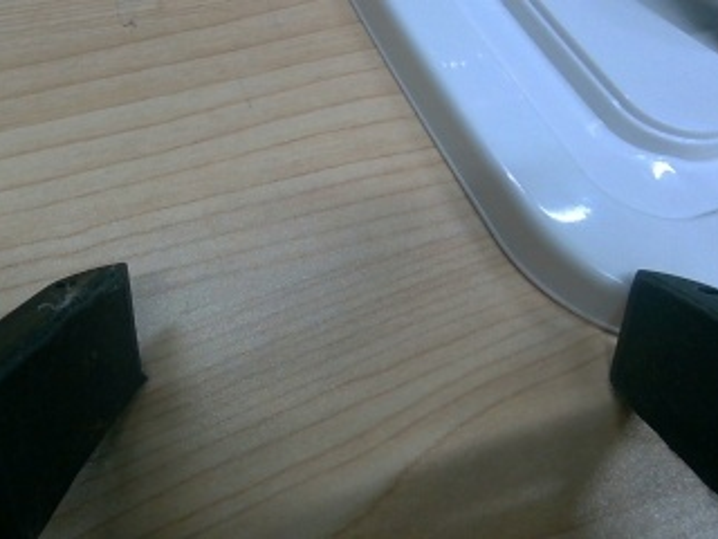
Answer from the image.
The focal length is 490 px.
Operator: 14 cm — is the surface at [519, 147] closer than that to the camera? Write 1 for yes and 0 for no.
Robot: 1
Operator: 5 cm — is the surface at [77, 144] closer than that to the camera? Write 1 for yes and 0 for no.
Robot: 0
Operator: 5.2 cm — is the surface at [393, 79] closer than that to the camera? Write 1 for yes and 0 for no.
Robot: 0
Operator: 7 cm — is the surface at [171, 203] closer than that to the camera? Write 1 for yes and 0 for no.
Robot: 0
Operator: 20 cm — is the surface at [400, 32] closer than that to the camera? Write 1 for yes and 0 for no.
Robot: 1
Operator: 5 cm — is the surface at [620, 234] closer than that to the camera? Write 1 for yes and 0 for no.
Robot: 0
